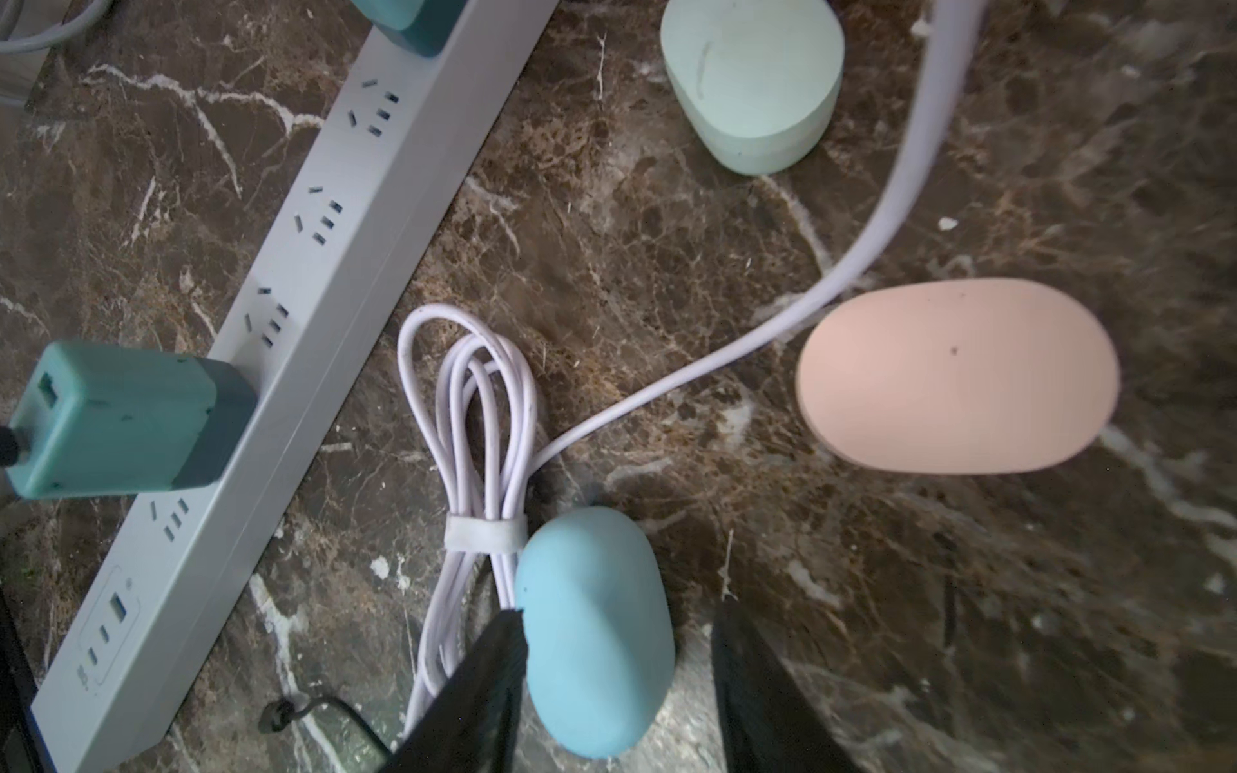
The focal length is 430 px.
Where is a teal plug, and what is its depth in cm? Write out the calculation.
Position in the image: (126, 420)
Edges: (128, 348), (128, 493)
Size in the image = 493 - 348 = 145 px
True size ≈ 4.4 cm
Depth = focal length × true size / size in the image = 430 × 4.4 / 145 = 13.0 cm
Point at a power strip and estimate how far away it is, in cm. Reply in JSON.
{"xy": [414, 111], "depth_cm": 15.1}
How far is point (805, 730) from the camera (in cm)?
6.1
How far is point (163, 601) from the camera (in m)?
0.169
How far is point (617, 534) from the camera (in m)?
0.123
